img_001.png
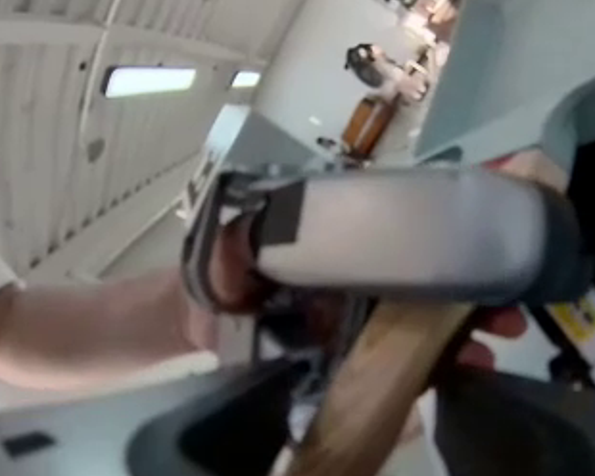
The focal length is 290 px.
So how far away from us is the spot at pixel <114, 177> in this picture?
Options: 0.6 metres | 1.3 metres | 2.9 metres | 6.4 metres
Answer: 2.9 metres
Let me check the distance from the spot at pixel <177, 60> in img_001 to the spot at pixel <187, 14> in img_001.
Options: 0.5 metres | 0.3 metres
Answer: 0.5 metres
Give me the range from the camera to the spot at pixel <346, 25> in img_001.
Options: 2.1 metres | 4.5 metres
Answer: 4.5 metres
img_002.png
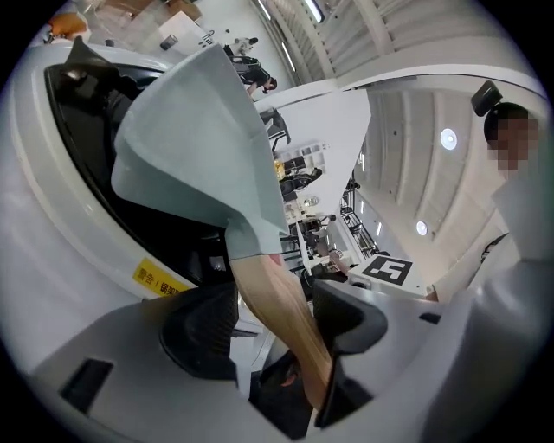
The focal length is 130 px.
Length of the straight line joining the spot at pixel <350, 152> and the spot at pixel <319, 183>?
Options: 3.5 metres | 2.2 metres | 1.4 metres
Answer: 1.4 metres
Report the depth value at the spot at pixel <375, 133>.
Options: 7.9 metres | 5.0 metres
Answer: 5.0 metres
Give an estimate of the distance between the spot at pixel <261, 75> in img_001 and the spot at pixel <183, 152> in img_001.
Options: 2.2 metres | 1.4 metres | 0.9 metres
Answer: 2.2 metres
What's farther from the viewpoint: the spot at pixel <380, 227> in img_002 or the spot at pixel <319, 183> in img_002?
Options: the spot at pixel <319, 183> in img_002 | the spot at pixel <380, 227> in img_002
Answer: the spot at pixel <380, 227> in img_002
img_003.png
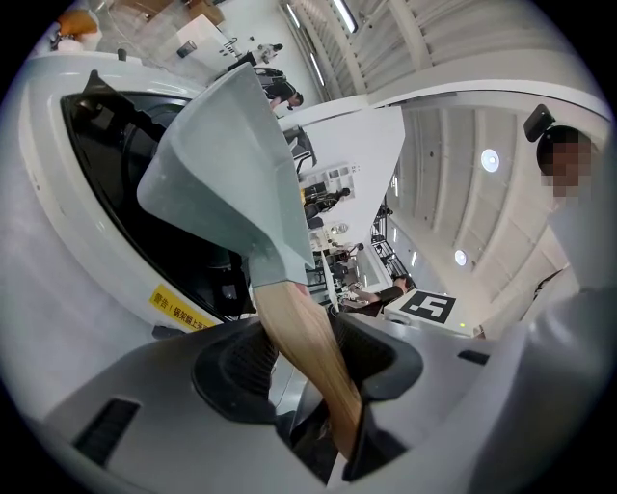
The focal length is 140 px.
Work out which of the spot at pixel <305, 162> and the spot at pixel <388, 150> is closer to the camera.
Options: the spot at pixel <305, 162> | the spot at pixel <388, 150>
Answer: the spot at pixel <305, 162>
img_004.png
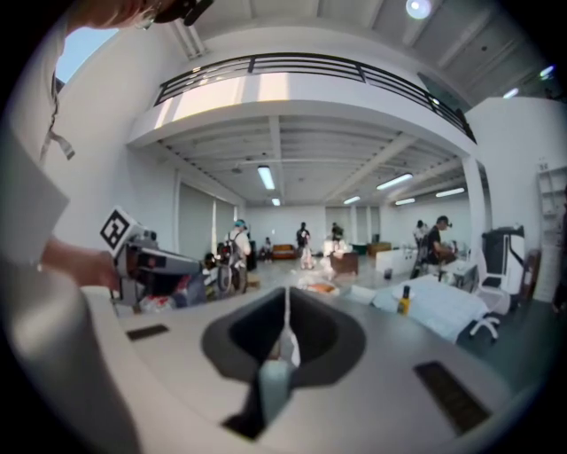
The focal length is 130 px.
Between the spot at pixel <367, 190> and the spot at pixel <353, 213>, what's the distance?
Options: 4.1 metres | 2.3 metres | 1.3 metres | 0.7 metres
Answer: 1.3 metres
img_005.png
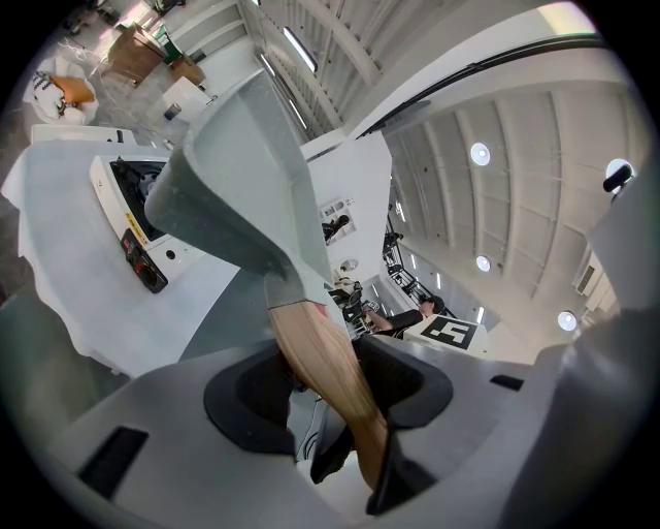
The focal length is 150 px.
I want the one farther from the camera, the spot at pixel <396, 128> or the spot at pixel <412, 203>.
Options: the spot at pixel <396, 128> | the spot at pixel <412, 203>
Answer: the spot at pixel <412, 203>
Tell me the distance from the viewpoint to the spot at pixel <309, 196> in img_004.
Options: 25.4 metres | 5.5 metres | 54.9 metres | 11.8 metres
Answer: 5.5 metres
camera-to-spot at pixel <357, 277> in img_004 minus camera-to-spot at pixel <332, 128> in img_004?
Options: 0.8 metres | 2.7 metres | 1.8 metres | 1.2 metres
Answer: 1.8 metres
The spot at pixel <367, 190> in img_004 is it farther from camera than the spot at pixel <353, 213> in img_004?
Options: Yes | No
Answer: No
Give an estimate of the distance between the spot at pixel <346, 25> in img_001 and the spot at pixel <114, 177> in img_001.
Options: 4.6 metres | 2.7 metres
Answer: 4.6 metres
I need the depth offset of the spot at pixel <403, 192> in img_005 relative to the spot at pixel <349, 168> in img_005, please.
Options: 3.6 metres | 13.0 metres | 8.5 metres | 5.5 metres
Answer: 3.6 metres
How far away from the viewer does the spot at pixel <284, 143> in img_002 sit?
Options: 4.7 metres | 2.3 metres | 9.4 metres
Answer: 2.3 metres
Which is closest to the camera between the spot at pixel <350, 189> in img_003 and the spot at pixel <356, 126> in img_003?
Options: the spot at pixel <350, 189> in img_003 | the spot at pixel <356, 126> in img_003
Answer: the spot at pixel <356, 126> in img_003
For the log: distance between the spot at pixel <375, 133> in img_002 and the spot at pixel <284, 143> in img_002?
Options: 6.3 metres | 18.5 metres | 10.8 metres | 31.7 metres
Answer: 6.3 metres
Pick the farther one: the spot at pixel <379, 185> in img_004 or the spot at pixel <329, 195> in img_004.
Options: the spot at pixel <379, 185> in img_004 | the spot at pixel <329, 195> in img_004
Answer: the spot at pixel <329, 195> in img_004
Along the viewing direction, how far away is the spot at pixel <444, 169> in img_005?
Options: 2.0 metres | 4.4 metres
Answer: 4.4 metres
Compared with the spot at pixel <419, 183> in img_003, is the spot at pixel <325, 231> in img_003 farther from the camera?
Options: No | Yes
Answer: No
